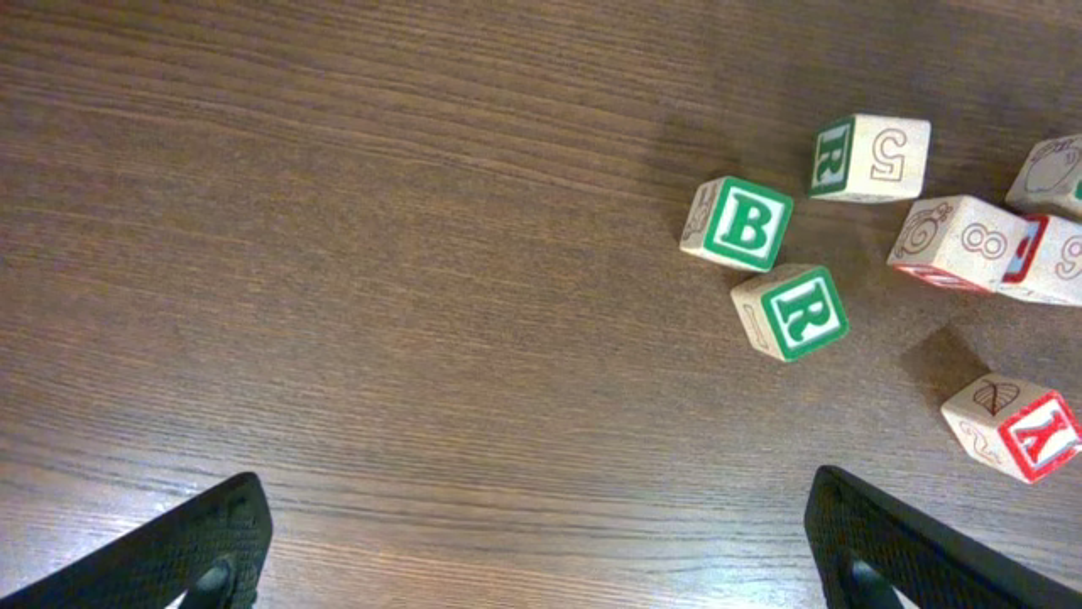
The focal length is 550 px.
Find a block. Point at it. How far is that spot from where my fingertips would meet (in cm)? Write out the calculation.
Where the fingertips would meet: at (538, 500), depth ≈ 9.5 cm
Block: at (869, 163), depth ≈ 21.2 cm
Forward = object depth - fingertip depth = 21.2 - 9.5 = 11.7 cm
Right of the fingertips ≈ 12.8 cm
Down from the fingertips ≈ -8.9 cm
Distance = √(forward² + right² + down²) = √(11.7² + 12.8² + (-8.9)²) = 19.5 cm
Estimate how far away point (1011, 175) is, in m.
0.246
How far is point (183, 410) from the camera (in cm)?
24.2
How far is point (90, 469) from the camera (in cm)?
24.3
